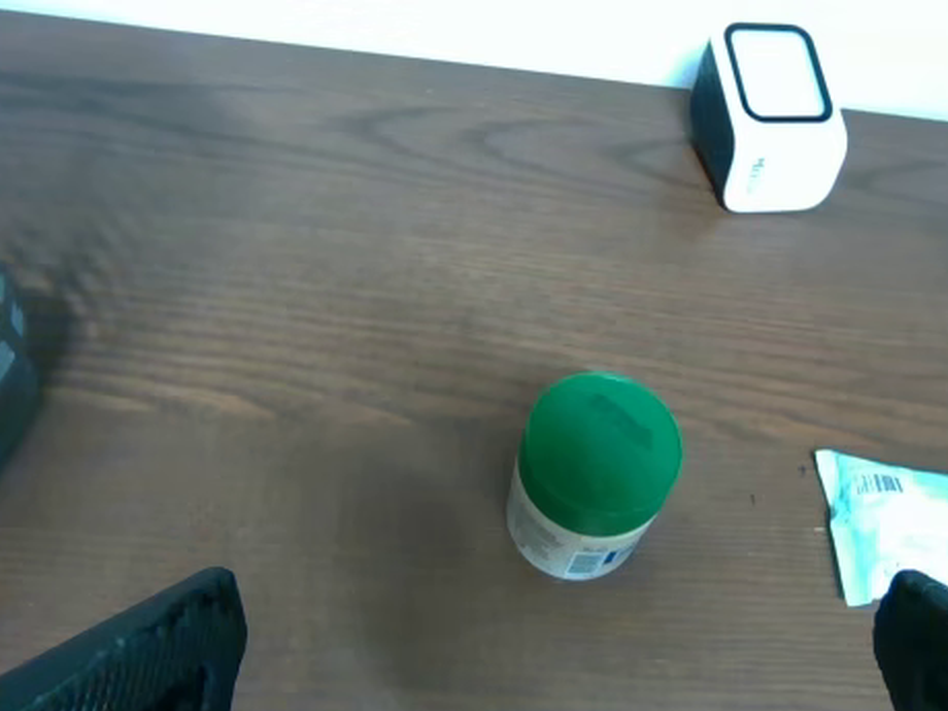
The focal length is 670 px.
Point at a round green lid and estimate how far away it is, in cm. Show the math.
Location: (602, 442)
Edge pixels: (563, 527), (636, 381)
Span in pixels = sqrt((636 - 563)^2 + (527 - 381)^2) = 163 px
Real span: about 6.9 cm
Depth = focal length * real span / span in pixels = 670 * 6.9 / 163 = 28.4 cm
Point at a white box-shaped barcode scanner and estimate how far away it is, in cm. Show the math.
Location: (767, 120)
Edge pixels: (691, 117), (839, 117)
Span in pixels = 839 - 691 = 148 px
Real span: about 10.9 cm
Depth = focal length * real span / span in pixels = 670 * 10.9 / 148 = 49.3 cm
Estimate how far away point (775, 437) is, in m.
0.388
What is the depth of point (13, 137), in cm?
43.9
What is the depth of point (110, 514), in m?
0.308
